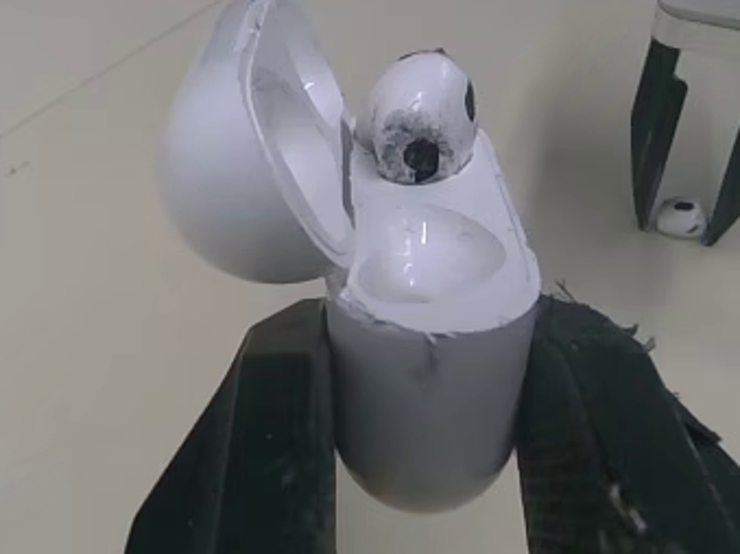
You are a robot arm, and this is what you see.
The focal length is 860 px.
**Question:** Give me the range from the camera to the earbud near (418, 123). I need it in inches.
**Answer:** 3.4 inches

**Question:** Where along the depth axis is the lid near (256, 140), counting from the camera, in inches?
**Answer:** 3.0 inches

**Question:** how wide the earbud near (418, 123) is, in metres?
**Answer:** 0.012 metres

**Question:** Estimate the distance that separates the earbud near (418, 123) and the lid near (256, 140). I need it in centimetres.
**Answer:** 1.9 centimetres

